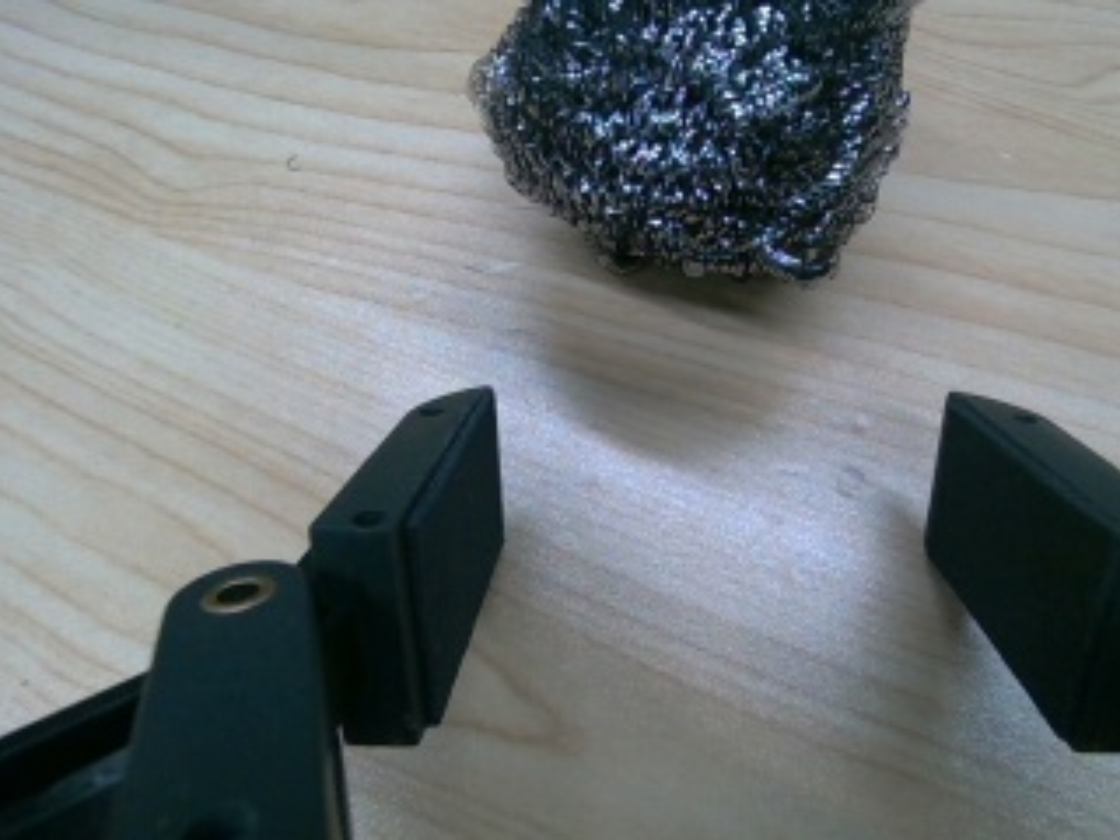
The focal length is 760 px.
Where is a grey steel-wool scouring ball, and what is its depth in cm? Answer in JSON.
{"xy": [698, 120], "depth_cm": 7.5}
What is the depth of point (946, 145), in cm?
14.6
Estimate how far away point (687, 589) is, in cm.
10.4
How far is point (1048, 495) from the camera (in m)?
0.072
